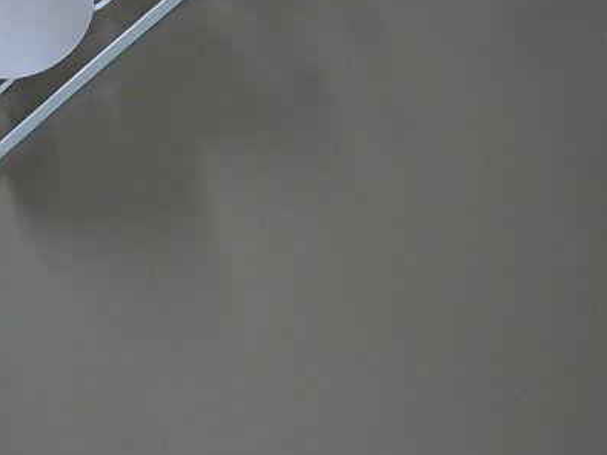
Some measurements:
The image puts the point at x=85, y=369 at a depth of forty-one centimetres.
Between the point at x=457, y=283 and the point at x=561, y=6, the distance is sixteen centimetres.
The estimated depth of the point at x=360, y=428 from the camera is thirty-nine centimetres.
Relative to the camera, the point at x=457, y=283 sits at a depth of thirty-nine centimetres.
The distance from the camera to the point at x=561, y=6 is thirty-nine centimetres.
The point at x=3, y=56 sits thirty-one centimetres from the camera.
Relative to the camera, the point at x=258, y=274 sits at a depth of forty centimetres.
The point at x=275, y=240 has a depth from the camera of forty centimetres.
